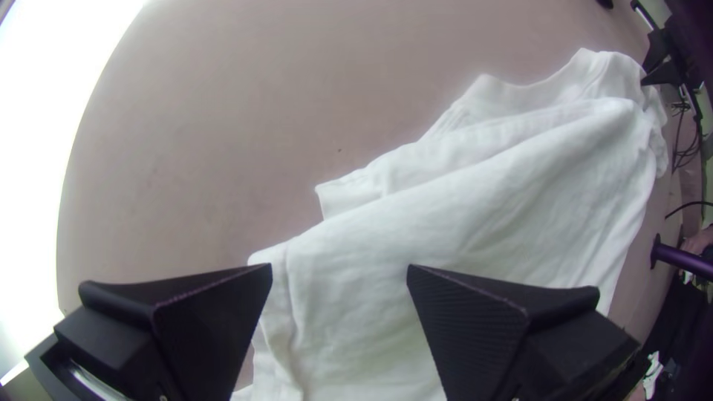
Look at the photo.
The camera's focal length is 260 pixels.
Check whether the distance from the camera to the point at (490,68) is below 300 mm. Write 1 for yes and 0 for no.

1

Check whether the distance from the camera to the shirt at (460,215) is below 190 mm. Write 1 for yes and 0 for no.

1

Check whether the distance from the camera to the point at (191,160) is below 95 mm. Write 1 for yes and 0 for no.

0

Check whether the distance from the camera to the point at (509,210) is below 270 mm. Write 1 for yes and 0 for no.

1

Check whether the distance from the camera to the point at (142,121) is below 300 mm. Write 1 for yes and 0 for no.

1

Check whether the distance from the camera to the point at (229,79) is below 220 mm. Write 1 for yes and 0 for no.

1

